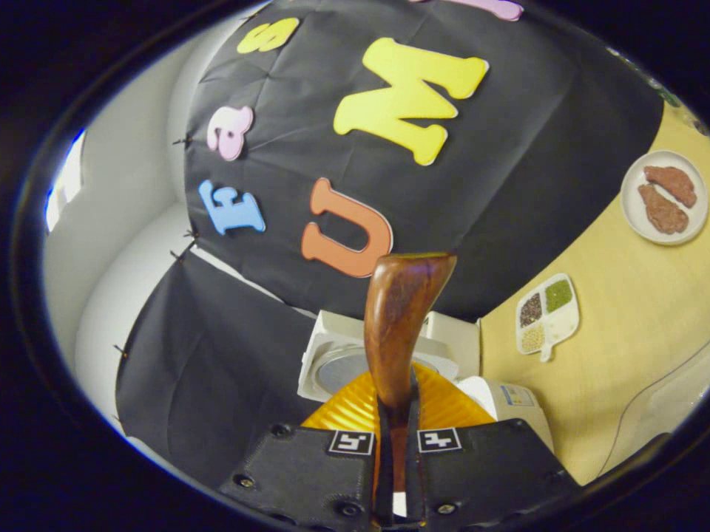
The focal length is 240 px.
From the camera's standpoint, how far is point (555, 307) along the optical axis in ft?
1.164

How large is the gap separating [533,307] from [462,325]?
207mm

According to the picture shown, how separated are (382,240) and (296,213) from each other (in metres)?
0.274

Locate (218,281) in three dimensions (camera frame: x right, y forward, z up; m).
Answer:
(-0.617, 0.944, -0.071)

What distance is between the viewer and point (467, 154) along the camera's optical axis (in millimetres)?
406

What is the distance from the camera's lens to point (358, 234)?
641 millimetres

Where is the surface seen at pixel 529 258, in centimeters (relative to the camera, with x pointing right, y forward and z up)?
(43.0, 47.7, 2.5)

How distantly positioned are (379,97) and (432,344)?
0.545 metres

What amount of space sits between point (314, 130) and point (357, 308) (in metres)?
0.647

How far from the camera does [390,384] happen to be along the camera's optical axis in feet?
0.294

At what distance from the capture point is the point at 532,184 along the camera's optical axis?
1.233 ft

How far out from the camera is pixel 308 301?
2.947 feet

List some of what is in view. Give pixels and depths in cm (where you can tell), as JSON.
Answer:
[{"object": "handle", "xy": [399, 325], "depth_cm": 8.1}, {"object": "table", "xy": [628, 355]}, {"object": "plate", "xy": [665, 196]}, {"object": "grain dish", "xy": [547, 314], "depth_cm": 36.8}]

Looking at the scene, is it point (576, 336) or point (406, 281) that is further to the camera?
point (576, 336)

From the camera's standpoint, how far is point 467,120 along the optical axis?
1.175 ft

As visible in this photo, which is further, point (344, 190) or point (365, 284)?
point (365, 284)

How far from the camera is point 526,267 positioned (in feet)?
1.625
